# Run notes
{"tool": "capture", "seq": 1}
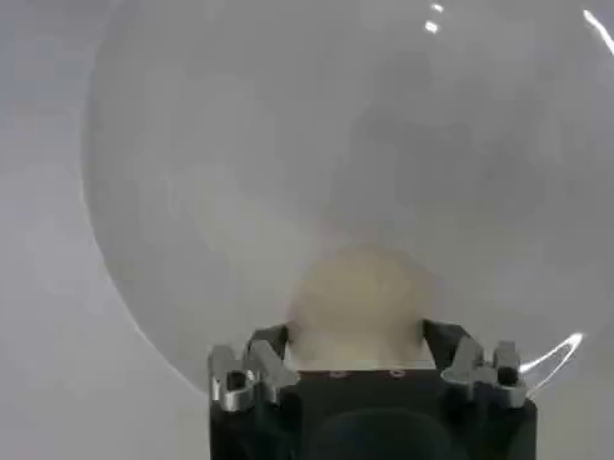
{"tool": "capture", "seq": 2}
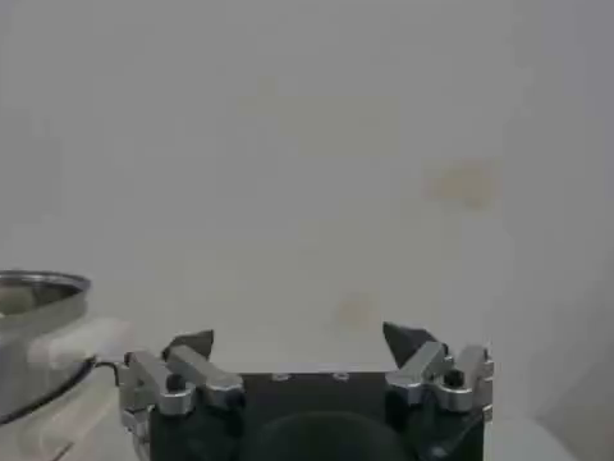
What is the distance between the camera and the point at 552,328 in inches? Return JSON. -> {"result_in": 23.9}
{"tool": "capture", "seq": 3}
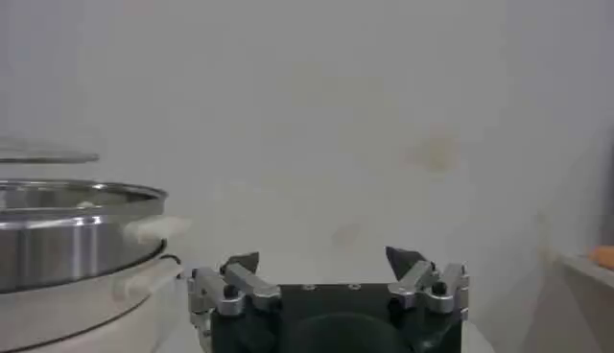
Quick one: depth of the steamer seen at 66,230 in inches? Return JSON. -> {"result_in": 11.6}
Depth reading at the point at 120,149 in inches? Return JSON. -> {"result_in": 27.3}
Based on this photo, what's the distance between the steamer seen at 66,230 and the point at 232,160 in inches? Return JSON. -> {"result_in": 15.0}
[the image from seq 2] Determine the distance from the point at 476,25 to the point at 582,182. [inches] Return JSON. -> {"result_in": 10.2}
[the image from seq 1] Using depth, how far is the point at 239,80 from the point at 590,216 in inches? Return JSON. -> {"result_in": 8.6}
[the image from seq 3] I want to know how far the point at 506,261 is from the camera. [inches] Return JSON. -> {"result_in": 24.4}
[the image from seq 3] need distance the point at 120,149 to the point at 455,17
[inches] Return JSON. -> {"result_in": 29.7}
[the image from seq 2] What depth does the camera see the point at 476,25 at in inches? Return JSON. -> {"result_in": 22.9}
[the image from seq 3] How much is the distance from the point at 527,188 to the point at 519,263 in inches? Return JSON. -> {"result_in": 5.9}
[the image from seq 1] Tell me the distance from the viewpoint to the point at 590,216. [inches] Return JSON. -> {"result_in": 9.1}
